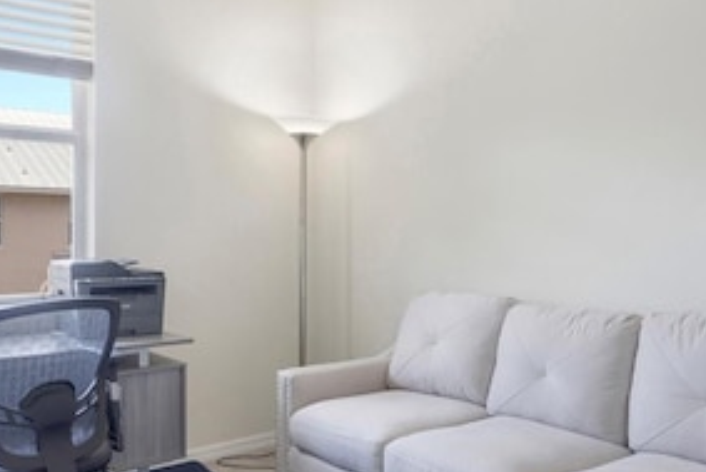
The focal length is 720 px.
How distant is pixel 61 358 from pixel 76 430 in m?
0.28

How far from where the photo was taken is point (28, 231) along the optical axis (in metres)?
3.47

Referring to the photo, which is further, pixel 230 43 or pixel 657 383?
pixel 230 43

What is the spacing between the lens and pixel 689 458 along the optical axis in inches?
91.0

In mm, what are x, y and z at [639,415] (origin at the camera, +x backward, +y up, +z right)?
(-2477, -610, 975)

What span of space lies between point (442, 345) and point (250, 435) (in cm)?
152

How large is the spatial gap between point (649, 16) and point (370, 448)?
6.42 ft

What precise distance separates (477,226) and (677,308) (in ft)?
3.34

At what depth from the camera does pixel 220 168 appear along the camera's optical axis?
158 inches

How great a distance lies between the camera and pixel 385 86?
13.0 feet

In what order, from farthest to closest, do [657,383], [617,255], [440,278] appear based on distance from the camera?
[440,278], [617,255], [657,383]

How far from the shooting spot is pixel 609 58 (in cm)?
295

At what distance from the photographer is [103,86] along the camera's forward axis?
3.58 m

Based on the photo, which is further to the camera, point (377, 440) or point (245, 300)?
point (245, 300)

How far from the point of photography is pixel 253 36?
4164 millimetres

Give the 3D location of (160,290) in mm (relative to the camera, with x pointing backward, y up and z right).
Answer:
(-3249, -245, -863)

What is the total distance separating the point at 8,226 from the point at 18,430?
4.59 ft

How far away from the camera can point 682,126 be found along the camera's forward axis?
273cm

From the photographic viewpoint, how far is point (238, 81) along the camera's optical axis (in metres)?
4.10

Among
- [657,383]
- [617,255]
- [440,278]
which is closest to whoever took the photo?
[657,383]

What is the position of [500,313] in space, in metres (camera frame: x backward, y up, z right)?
(-3.11, -0.33, 0.63)

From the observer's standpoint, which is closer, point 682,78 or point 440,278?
point 682,78

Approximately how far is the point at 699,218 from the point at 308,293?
2352 millimetres
